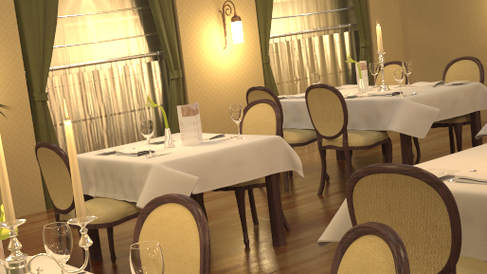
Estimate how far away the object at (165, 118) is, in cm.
566.1
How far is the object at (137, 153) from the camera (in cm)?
558.6
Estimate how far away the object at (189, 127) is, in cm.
563.8
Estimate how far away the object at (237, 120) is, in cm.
563.1
